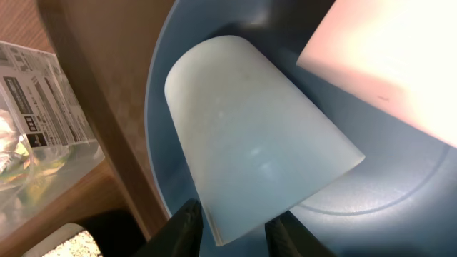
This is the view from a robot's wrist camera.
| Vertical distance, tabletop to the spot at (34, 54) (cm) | 3 |
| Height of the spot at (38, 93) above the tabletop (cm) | 4 |
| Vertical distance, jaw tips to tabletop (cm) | 7 |
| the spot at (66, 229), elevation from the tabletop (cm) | 4 |
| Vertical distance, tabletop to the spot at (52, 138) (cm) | 5 |
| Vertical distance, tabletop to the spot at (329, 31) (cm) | 6 |
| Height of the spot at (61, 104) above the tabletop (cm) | 3 |
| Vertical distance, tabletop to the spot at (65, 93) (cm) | 2 |
